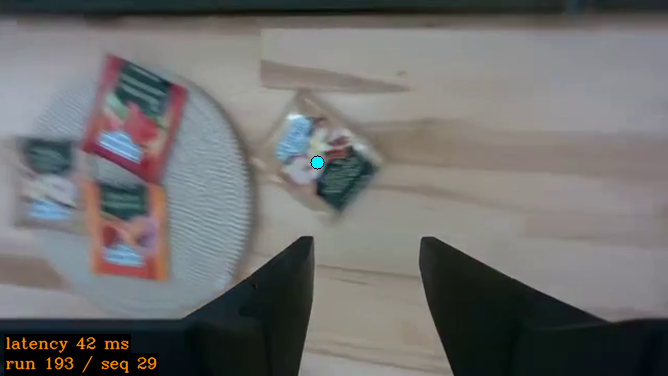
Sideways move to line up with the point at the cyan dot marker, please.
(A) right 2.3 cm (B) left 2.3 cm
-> (B) left 2.3 cm
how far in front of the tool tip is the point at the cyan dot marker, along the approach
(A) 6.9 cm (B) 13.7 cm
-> (B) 13.7 cm
